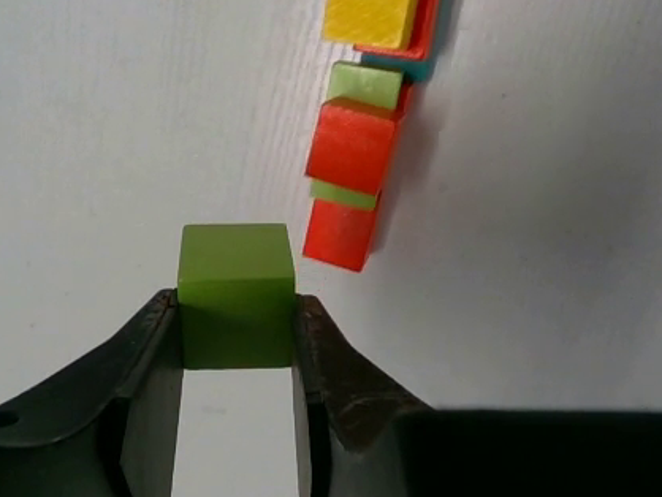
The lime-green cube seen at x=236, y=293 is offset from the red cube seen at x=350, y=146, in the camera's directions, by 34mm to the left, 41mm down and 63mm back.
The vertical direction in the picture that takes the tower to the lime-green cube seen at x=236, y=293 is down.
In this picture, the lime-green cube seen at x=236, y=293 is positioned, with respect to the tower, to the left.
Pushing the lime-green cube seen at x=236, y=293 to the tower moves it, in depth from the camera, farther
